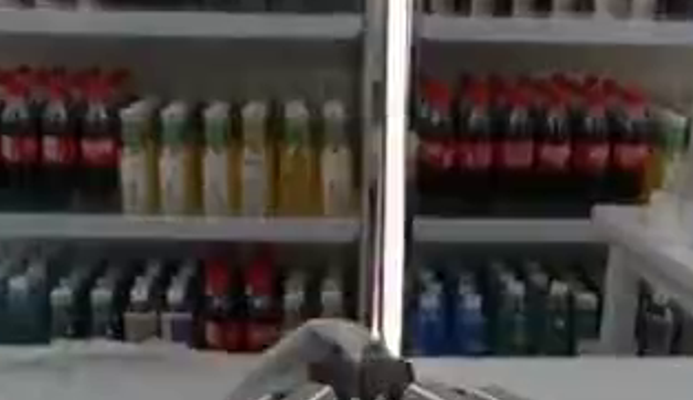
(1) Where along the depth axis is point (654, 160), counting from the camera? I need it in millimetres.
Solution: 1336 mm.
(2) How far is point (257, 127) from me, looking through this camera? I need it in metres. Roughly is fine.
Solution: The camera is 1.31 m from point (257, 127).
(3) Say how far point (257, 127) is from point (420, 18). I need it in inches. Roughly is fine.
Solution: About 14 in.
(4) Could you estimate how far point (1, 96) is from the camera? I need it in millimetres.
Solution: I'd say 1314 mm.
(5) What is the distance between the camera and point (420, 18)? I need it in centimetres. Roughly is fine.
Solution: Depth: 119 cm.
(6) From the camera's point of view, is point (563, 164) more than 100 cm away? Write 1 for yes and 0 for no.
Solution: 1
